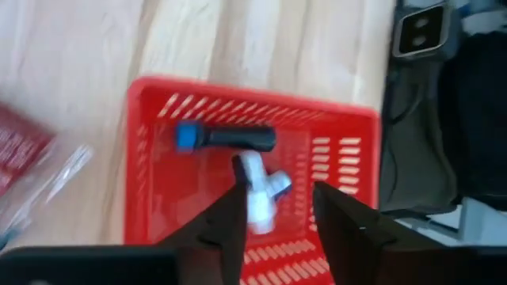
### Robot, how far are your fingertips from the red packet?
4.5 inches

